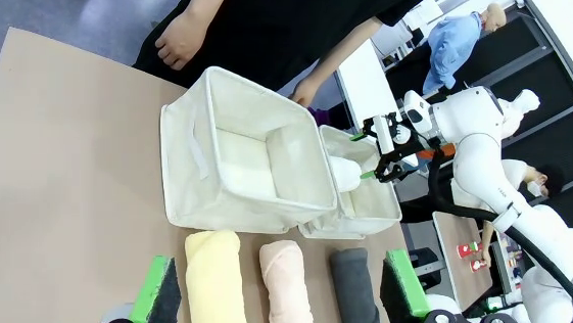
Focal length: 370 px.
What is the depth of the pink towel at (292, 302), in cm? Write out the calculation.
True size ≈ 6.5 cm
Endpoints: (269, 306), (308, 300)
Size in the image = √((308 - 269)² + (306 - 300)²) = 39 px
Depth = focal length × true size / size in the image = 370 × 6.5 / 39 = 61.7 cm
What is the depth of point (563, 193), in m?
3.436
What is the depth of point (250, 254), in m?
0.639
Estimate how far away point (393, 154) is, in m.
0.729
